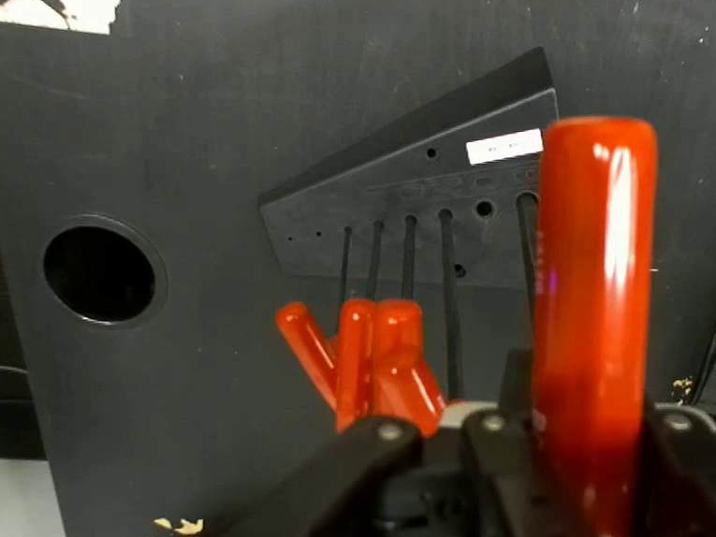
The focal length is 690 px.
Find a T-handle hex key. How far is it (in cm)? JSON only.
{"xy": [595, 279], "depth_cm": 12.2}
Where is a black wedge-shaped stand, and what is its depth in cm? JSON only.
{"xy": [371, 194], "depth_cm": 41.2}
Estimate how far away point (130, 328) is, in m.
0.49
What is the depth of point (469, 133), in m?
0.39
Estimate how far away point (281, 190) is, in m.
0.43
